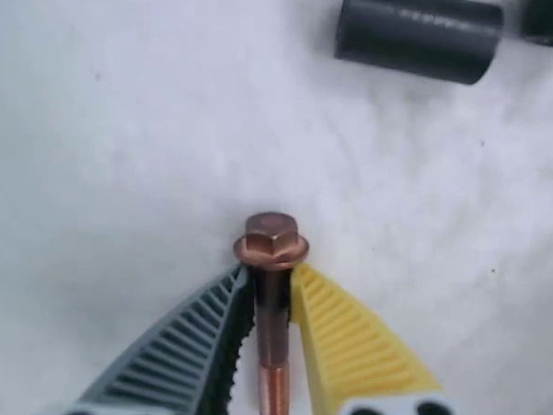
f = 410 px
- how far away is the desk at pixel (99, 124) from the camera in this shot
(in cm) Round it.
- 12 cm.
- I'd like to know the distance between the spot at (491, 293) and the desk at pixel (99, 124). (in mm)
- 126 mm.
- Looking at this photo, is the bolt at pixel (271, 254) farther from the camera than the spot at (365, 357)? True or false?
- True.
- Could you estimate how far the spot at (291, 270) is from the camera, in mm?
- 116 mm.
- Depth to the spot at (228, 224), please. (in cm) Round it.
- 12 cm.
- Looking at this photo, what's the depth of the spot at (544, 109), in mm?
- 111 mm.
